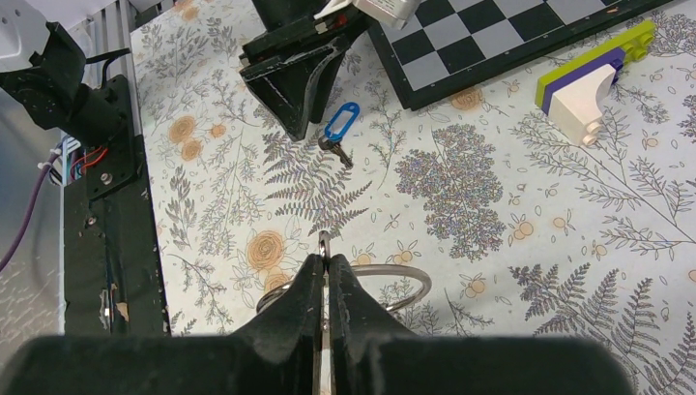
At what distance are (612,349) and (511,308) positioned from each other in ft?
0.215

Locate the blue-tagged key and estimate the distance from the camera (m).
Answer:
(338, 130), 0.431 m

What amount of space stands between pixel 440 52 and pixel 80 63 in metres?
0.397

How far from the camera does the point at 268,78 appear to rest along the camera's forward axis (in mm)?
370

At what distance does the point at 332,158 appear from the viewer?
16.49 inches

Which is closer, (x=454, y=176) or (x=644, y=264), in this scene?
(x=644, y=264)

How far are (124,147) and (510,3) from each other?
1.523ft

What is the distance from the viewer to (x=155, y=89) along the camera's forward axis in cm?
56.1

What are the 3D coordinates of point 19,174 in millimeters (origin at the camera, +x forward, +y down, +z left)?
(568, -33, 466)

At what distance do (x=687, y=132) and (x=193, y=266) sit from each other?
1.440 ft

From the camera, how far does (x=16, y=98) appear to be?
16.54 inches

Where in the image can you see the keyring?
(407, 272)

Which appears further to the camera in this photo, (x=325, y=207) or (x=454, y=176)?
(x=325, y=207)

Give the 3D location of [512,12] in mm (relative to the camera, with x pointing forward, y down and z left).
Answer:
(408, -175, -156)

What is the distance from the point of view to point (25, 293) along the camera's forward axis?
1.506ft

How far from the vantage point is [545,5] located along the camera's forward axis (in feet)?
1.314

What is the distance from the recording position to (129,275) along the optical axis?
1.405 ft

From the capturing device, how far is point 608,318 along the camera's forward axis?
29.0 cm

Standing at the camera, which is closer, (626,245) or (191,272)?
(626,245)
